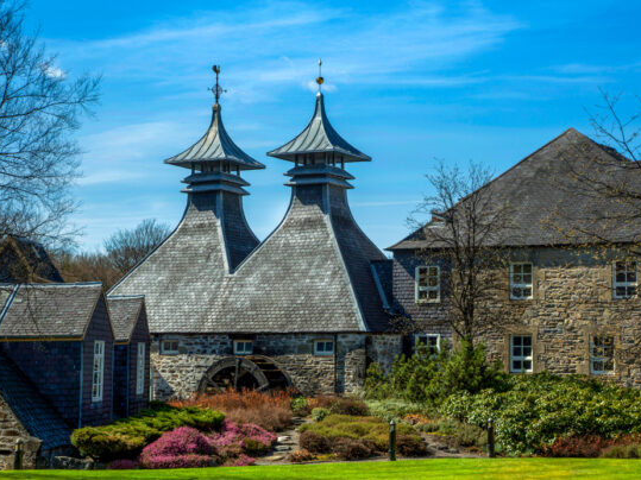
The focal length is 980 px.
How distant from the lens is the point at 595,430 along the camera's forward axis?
23.5m

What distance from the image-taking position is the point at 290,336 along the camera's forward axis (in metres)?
34.5

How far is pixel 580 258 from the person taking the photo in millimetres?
31237

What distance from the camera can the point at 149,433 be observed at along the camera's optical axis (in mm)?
22820

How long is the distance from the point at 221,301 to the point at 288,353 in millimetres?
3774

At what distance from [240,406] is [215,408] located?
0.96 meters

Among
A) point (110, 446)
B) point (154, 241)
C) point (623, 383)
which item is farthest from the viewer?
point (154, 241)

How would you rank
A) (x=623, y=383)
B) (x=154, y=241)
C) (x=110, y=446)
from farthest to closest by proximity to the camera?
1. (x=154, y=241)
2. (x=623, y=383)
3. (x=110, y=446)

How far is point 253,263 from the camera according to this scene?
37771 mm

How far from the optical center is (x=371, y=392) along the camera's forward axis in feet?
106

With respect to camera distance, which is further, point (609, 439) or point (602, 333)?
point (602, 333)

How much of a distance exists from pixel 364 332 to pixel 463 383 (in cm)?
625

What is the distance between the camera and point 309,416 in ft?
98.7

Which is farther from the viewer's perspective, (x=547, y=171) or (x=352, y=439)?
(x=547, y=171)

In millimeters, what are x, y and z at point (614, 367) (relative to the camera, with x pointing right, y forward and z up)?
(9251, 30697, -4027)

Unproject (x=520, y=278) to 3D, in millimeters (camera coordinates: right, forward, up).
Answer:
(6572, 32145, -1272)

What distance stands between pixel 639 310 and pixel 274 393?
12.1 metres

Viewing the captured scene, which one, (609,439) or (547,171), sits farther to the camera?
(547,171)

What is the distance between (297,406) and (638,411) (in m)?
11.0

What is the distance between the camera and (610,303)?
30.9m

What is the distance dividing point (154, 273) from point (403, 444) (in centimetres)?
1845

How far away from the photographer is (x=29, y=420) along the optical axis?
21666 millimetres

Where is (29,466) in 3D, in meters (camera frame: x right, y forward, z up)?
(-6.05, 20.58, -4.71)
